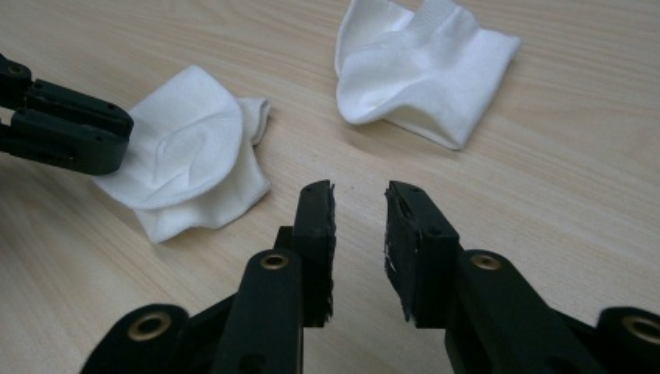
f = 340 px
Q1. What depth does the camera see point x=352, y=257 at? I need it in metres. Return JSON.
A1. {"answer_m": 0.142}

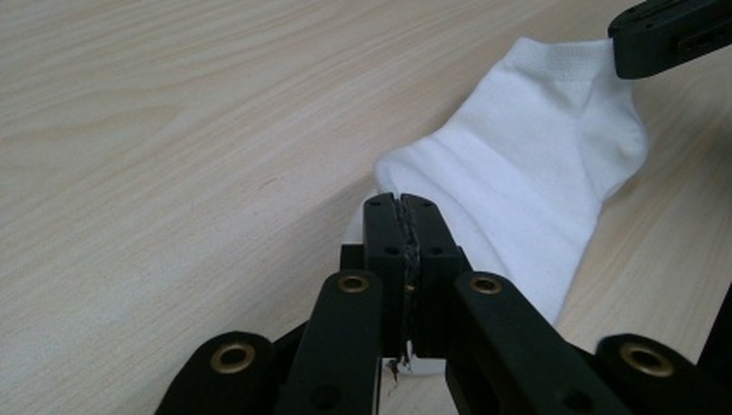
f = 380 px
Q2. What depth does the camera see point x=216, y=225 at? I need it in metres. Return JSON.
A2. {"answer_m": 0.149}

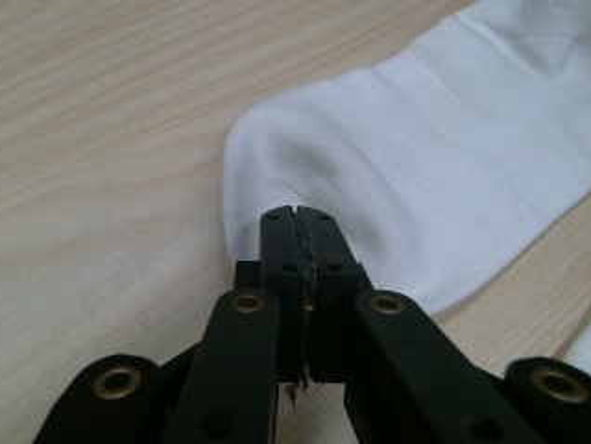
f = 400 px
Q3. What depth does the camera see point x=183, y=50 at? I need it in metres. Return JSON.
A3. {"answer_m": 0.144}

